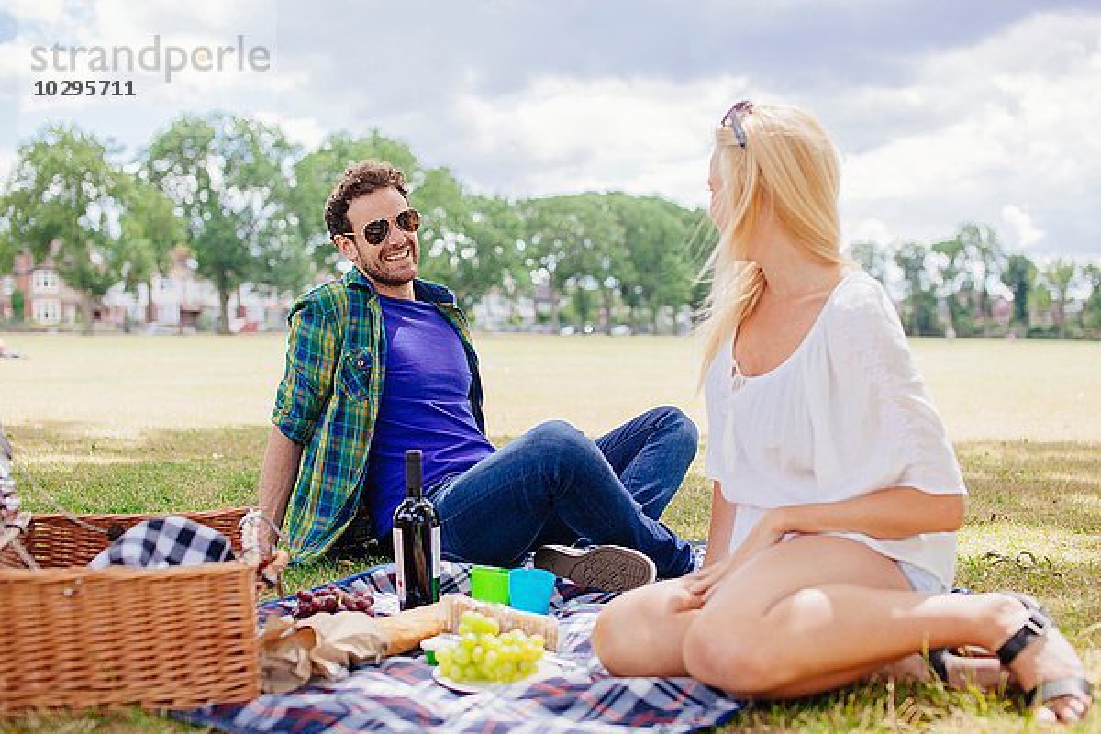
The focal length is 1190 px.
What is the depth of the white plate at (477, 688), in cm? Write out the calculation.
Opposite edges: (434, 680), (564, 670)
Physical span ≈ 37.1 cm
Span in pixels = sqrt((564 - 434)^2 + (680 - 670)^2) = 130 px
Distance from the camera = focal length * physical span / span in pixels = 1190 * 37.1 / 130 = 339.6 cm
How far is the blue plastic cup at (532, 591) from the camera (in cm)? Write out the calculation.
Opposite edges: (508, 589), (555, 589)
Physical span ≈ 16.1 cm
Span in pixels = 555 - 508 = 47 px
Distance from the camera = focal length * physical span / span in pixels = 1190 * 16.1 / 47 = 407.6 cm
